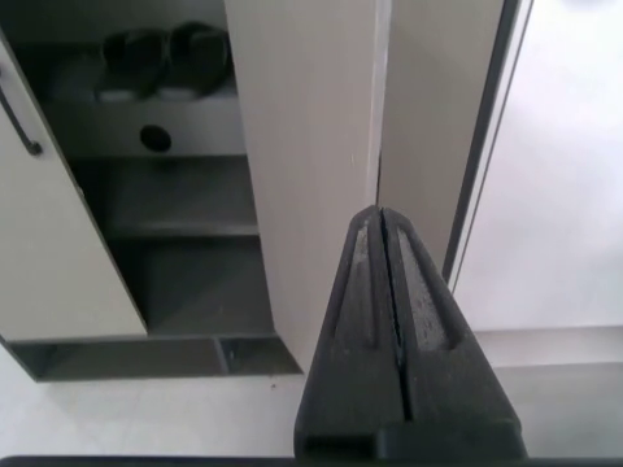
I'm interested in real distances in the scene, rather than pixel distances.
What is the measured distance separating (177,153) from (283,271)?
34.4 centimetres

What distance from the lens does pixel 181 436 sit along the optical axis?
688mm

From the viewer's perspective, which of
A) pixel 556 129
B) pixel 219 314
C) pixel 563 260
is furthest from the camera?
pixel 219 314

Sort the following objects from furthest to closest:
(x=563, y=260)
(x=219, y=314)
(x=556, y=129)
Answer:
(x=219, y=314)
(x=563, y=260)
(x=556, y=129)

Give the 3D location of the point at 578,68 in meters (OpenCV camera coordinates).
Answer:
(0.250, -0.155, 0.377)

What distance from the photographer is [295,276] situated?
0.462 m

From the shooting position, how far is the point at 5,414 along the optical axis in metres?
0.731

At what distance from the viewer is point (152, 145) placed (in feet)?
2.352

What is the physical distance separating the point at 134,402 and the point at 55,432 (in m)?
0.120

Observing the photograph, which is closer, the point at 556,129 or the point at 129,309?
the point at 556,129

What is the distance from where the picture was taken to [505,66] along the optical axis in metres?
0.378

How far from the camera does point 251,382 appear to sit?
75.1 centimetres

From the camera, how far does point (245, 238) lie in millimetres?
805

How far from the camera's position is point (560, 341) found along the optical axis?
2.346 ft

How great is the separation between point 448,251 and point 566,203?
0.497ft

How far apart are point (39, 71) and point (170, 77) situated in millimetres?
150

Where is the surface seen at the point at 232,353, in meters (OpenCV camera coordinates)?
(-0.134, 0.208, 0.742)

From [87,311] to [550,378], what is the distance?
770mm

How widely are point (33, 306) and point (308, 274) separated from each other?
44.6cm

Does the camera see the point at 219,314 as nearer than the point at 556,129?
No

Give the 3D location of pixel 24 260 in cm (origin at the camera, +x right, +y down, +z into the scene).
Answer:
(-36.1, 3.4, 56.1)

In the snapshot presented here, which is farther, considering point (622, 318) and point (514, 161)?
point (622, 318)

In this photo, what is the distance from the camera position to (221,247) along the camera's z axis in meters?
0.788
